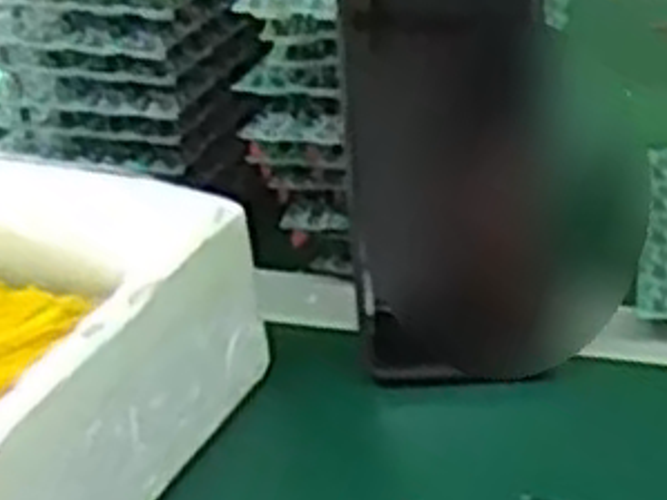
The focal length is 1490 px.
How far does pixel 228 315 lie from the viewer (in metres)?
0.58

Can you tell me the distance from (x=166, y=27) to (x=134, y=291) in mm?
180

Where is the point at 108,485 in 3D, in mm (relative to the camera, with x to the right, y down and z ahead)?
(-78, 82, 527)

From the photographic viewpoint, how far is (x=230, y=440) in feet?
1.94

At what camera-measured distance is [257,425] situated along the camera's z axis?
0.60m

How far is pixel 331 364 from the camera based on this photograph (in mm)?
621

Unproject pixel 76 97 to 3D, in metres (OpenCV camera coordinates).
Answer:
(-0.114, -0.068, 0.696)

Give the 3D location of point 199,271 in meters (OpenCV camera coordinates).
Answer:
(-0.049, 0.008, 0.564)

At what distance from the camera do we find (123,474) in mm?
534

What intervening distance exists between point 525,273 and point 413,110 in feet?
0.27

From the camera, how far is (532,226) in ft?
2.00

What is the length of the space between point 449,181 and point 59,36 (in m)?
0.21

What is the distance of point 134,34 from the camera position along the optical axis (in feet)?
2.23

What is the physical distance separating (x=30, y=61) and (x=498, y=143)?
235 millimetres

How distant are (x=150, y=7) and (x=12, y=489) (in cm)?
26.3

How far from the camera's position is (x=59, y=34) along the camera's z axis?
0.70 meters

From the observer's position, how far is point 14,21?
72.2cm

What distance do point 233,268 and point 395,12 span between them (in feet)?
0.38
